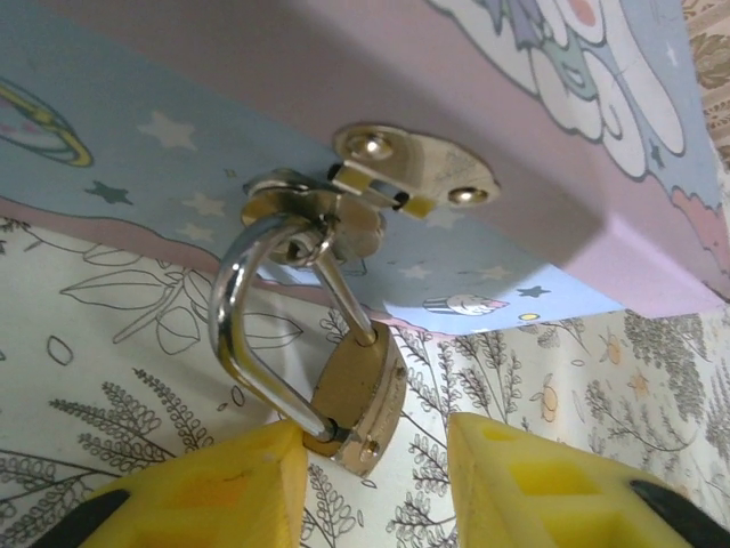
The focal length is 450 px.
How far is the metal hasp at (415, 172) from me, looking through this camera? roughly 5.0 centimetres
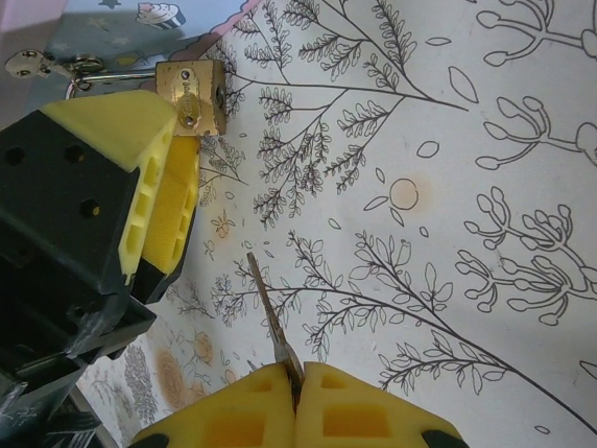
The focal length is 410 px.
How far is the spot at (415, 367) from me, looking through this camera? roughly 11.7 centimetres
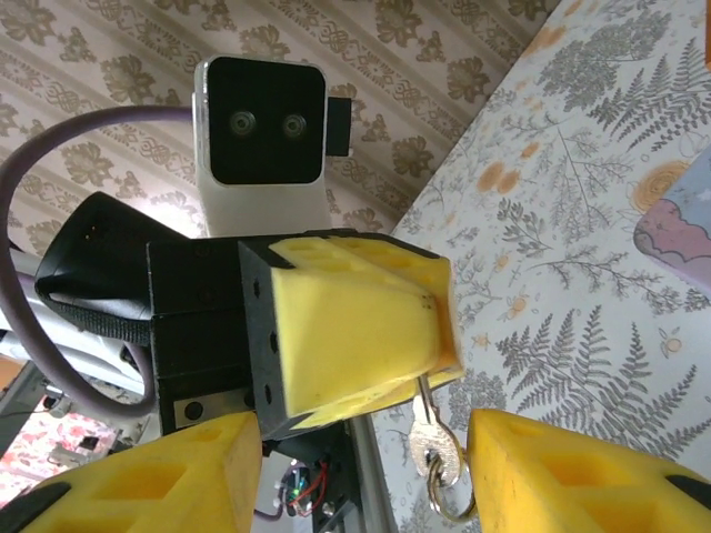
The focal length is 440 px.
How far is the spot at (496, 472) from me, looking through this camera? roughly 7.6 centimetres
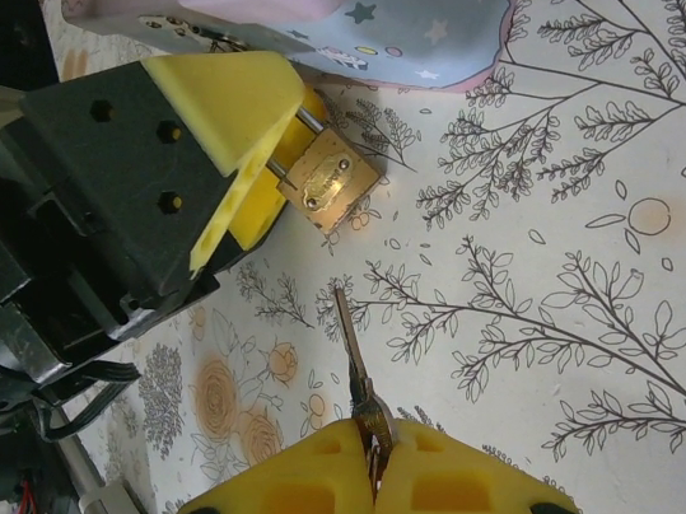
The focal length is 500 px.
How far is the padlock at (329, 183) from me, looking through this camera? roughly 16.2 centimetres
